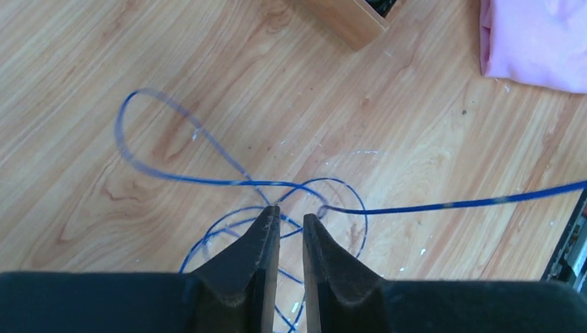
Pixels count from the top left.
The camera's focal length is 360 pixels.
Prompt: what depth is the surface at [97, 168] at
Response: 239 millimetres

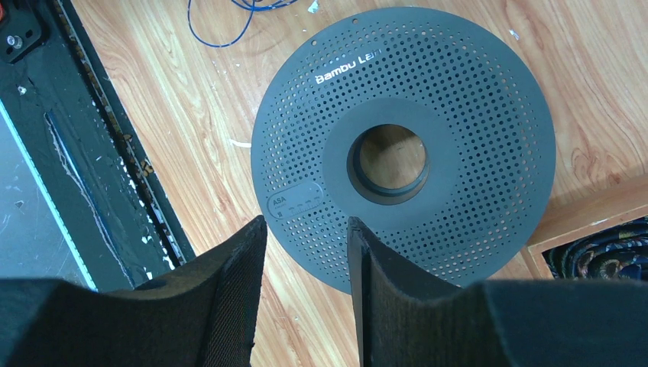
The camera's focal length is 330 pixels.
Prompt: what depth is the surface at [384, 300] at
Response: 59 millimetres

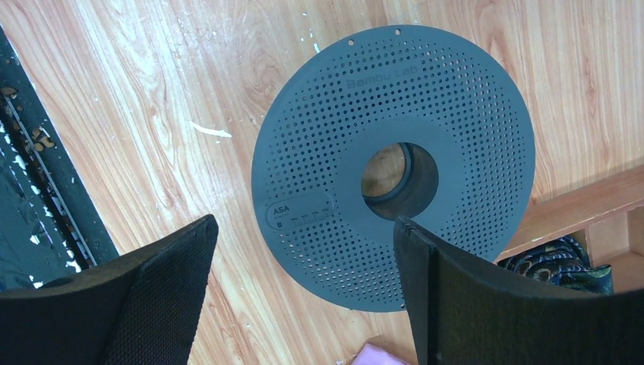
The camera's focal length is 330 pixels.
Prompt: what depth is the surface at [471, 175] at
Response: 226 millimetres

